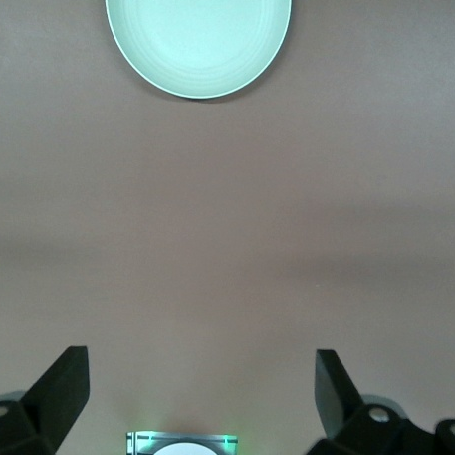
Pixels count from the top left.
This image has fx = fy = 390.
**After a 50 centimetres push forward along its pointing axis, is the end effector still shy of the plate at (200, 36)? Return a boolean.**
False

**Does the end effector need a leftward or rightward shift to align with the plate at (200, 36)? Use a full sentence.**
To bring the tool in line with the plate at (200, 36), nudge it left.

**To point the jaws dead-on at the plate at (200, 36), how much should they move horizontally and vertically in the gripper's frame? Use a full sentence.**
To center the plate at (200, 36) on the tool axis, the gripper moves 2.4 centimetres to the left and 25.3 centimetres up.

